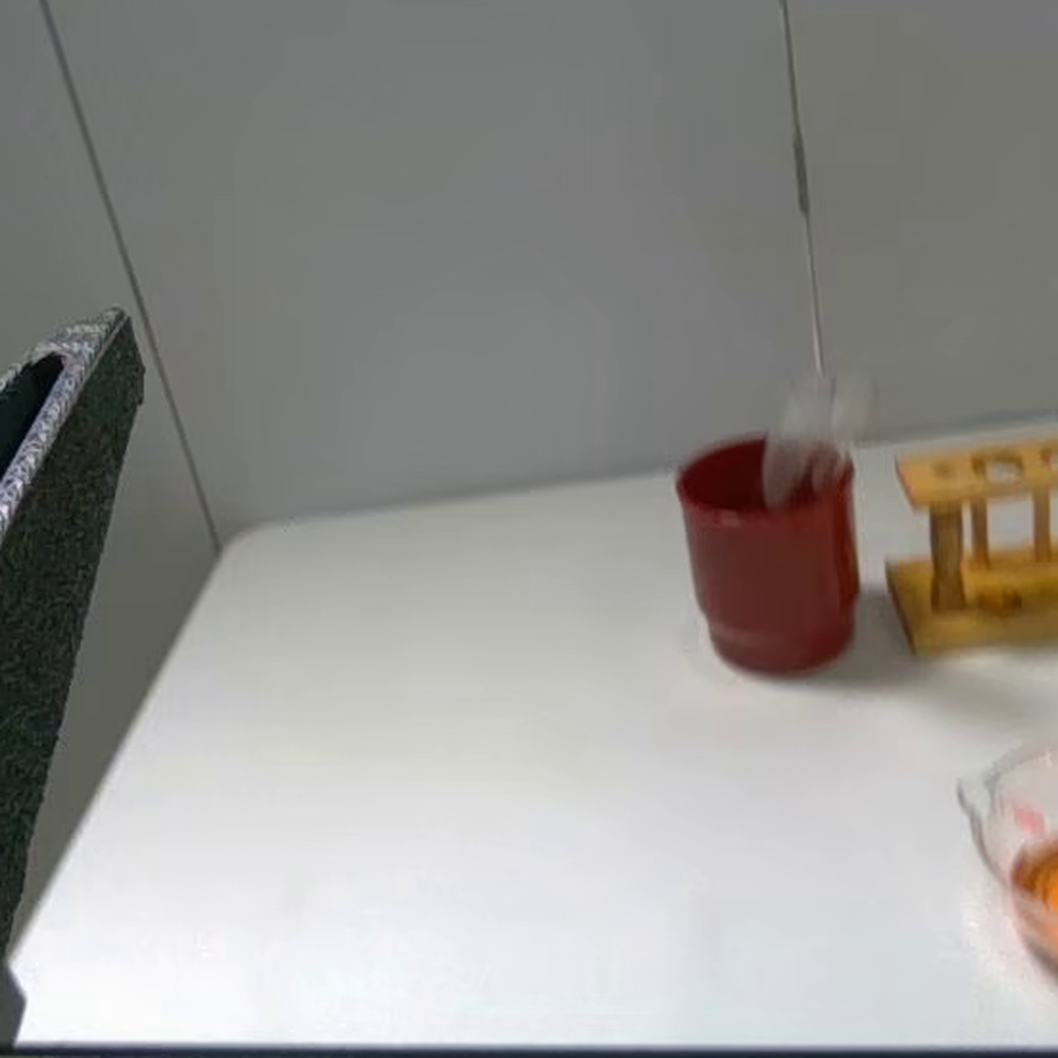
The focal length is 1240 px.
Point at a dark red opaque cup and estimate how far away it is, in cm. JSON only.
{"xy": [772, 553], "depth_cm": 55.1}
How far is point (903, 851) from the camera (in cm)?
46.6
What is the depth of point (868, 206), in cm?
70.8
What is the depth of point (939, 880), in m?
0.45
